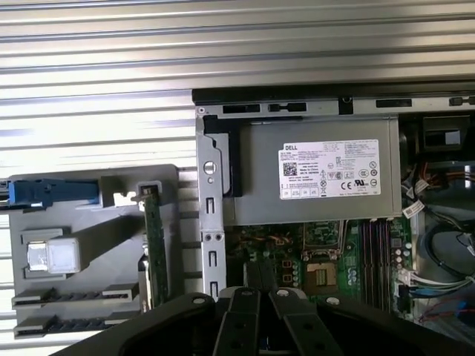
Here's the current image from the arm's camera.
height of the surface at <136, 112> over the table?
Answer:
0 millimetres
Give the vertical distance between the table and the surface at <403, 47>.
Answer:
0 millimetres
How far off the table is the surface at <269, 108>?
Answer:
163 millimetres
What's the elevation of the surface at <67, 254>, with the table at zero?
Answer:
144 millimetres
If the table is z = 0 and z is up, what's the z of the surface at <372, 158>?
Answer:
151 millimetres
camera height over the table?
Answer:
376 millimetres
